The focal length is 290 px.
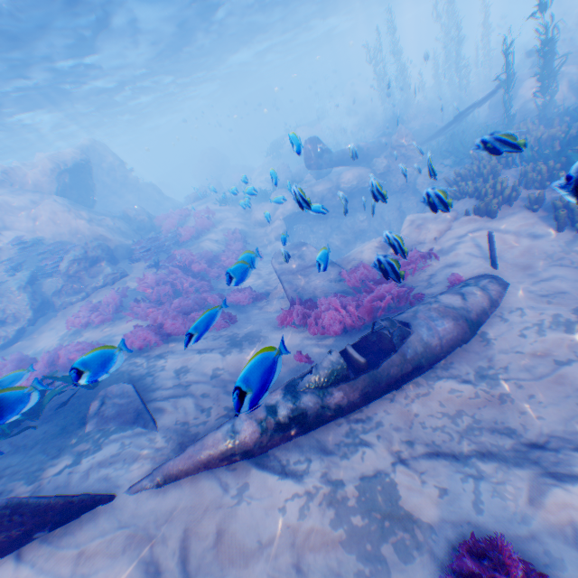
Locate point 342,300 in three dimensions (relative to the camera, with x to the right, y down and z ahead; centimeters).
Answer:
(147, 31, 791)

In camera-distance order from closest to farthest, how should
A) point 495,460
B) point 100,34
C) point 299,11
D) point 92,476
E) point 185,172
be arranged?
point 495,460 → point 92,476 → point 100,34 → point 299,11 → point 185,172

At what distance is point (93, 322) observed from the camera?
36.5 ft

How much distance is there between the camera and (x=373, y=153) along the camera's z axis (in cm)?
1827

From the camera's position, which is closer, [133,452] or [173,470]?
[173,470]

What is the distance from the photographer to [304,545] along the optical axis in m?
3.65

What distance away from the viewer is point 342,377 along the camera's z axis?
5.19m

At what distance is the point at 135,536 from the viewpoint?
377cm

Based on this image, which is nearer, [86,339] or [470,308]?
[470,308]

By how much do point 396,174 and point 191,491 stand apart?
56.2ft

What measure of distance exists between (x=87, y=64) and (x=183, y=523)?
85.6 feet

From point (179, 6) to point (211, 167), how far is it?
22160 millimetres

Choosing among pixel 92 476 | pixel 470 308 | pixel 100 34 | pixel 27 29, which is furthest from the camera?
pixel 100 34

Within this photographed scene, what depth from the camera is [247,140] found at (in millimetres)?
54469

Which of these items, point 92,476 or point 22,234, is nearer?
point 92,476

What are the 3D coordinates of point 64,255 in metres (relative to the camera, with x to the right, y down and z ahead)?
(-10.75, -1.62, 13.84)

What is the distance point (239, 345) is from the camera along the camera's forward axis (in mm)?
7789

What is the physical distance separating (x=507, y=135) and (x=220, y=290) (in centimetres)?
1134

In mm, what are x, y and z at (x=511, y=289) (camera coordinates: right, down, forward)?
(5070, 10, 6582)

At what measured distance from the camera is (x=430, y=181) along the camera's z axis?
14750 mm

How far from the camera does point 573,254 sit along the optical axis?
22.6 feet

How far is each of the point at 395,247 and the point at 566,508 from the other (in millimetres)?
4065

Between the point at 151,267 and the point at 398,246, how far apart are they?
40.9 ft
